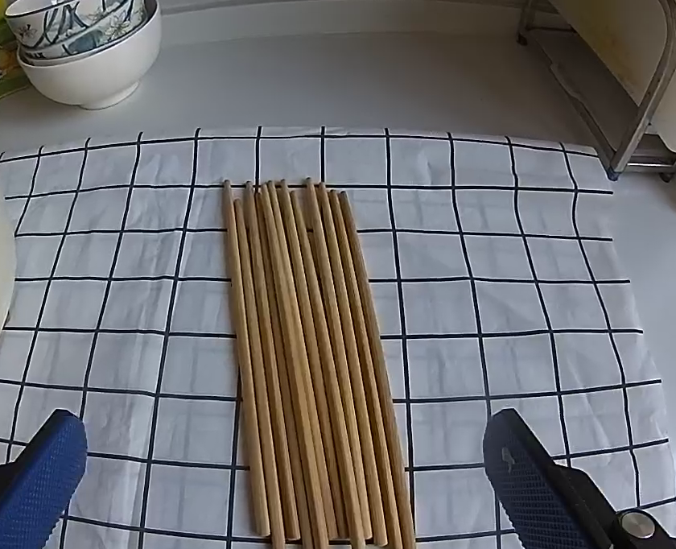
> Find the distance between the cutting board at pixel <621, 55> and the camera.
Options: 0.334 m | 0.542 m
0.334 m
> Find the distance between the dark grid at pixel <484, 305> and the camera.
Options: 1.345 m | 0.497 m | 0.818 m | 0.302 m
0.302 m
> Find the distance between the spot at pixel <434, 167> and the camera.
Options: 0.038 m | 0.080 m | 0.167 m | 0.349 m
0.349 m
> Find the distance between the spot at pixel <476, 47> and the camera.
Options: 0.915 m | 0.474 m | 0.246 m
0.474 m
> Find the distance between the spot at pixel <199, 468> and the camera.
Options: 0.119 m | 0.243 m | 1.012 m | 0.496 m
0.243 m
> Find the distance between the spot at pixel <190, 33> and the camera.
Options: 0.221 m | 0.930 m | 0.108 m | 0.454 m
0.454 m
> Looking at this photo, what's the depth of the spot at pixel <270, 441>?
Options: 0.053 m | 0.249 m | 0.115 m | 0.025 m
0.249 m
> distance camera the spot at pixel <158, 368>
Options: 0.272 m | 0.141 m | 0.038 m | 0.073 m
0.272 m
